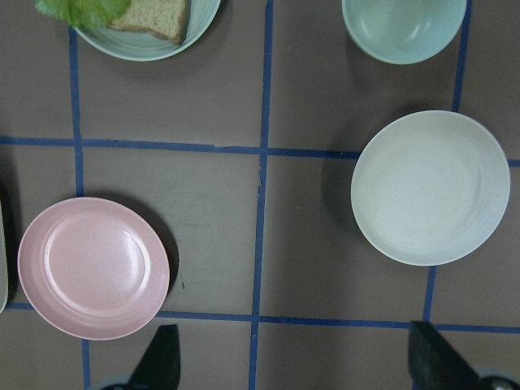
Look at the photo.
Input: Along the gripper's pointing direction, would the pink plate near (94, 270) lie beyond a 22 centimeters advance? Return a boolean.
Output: true
Input: To grab the pink plate, do I steer left or right?
Output: left
